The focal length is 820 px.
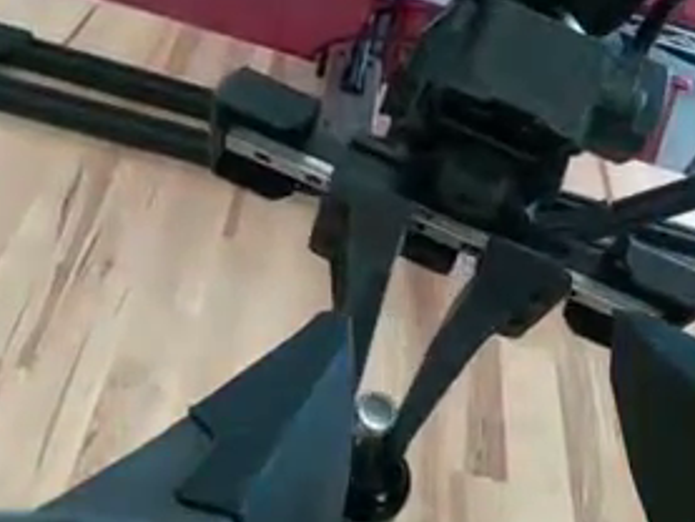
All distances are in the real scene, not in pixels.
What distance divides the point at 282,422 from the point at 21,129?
597mm

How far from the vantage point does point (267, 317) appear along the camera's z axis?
56.8 cm

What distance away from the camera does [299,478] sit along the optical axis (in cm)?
7.5

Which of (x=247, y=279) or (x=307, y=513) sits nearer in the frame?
(x=307, y=513)

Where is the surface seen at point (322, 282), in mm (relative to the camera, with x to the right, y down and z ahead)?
(-17, 15, 602)

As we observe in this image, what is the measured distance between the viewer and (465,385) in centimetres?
58.6

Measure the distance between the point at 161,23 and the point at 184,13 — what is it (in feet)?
1.80

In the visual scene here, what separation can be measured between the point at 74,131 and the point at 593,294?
44.6cm

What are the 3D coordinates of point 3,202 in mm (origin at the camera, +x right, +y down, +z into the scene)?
(-230, -41, 567)

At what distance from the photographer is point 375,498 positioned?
301mm

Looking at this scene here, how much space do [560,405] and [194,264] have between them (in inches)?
11.21

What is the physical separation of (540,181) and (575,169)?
527 mm

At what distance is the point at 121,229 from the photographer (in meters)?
0.58

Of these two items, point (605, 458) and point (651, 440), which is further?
point (605, 458)

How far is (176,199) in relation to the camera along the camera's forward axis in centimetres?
61.4

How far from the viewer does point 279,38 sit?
1.29 metres

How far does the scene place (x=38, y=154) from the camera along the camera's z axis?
1.979 feet

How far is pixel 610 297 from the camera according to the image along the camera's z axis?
320 mm

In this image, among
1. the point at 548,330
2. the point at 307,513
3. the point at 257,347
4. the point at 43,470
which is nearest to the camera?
the point at 307,513

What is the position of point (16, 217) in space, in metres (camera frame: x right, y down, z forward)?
(-0.220, -0.030, 0.562)

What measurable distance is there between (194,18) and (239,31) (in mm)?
71

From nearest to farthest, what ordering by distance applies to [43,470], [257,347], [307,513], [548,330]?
[307,513], [43,470], [257,347], [548,330]
